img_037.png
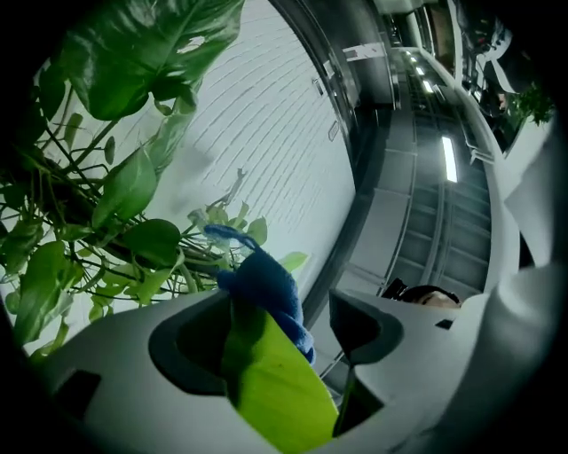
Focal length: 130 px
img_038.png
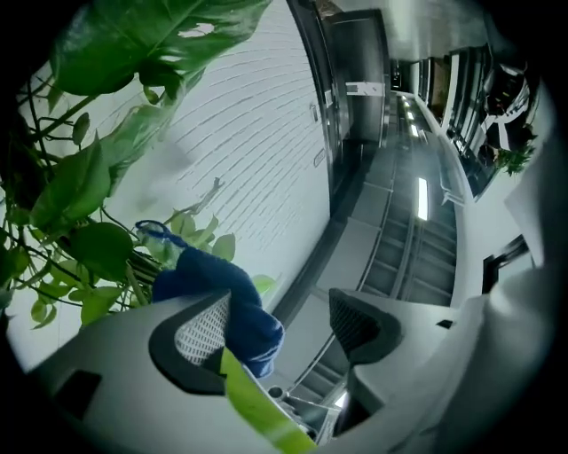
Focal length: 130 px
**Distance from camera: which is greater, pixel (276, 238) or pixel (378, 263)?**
pixel (378, 263)

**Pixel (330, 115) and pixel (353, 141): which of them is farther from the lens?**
pixel (353, 141)

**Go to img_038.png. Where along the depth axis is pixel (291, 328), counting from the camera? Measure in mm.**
1647 millimetres

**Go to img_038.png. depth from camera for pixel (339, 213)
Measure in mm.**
2772 millimetres

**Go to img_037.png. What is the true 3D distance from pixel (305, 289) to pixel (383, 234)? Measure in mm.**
1468 millimetres

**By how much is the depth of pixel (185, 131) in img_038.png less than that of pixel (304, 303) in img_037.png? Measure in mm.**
1810 millimetres

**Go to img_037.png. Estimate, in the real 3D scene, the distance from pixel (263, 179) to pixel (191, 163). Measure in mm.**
437 millimetres

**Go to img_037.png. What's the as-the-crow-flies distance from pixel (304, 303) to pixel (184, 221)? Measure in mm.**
2381 millimetres

